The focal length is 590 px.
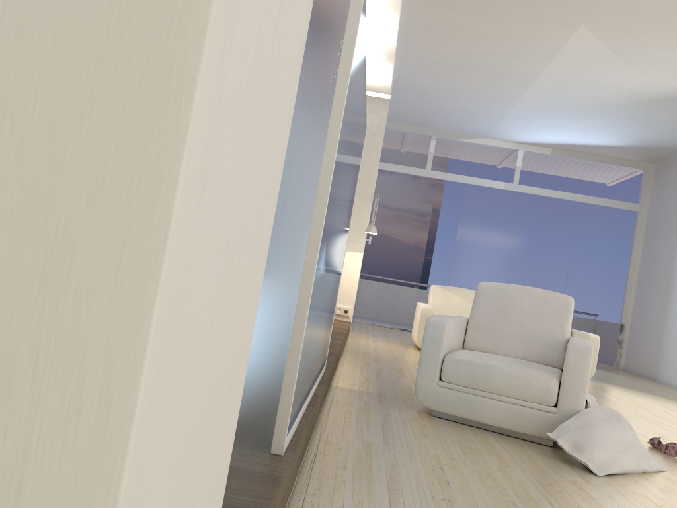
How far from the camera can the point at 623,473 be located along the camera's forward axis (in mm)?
2830

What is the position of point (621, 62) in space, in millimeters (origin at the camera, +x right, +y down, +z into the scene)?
(3121, -2114, 6475)

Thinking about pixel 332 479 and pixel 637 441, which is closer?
pixel 332 479

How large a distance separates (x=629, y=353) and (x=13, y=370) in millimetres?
10892

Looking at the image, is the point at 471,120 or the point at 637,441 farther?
the point at 471,120

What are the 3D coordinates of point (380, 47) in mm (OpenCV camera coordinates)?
(454, -2236, 6344)

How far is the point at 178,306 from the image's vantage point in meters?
0.41

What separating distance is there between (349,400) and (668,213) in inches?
316

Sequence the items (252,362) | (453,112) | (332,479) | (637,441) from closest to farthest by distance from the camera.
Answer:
(252,362) → (332,479) → (637,441) → (453,112)

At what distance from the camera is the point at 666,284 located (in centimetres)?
903

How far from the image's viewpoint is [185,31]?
0.37 meters

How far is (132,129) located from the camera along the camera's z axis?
1.21ft

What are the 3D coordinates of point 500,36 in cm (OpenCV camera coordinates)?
(176, -236, 636)

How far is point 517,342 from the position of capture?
3.75m

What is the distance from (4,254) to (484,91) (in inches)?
328

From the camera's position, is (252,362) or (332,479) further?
(332,479)

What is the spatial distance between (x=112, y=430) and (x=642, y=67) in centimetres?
741

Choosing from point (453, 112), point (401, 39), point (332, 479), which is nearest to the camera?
point (332, 479)

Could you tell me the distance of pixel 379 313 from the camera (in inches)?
448

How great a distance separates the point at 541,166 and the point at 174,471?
11666 millimetres

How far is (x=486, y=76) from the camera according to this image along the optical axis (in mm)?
7529

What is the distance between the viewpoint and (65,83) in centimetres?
37

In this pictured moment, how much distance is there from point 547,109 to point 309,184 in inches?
297
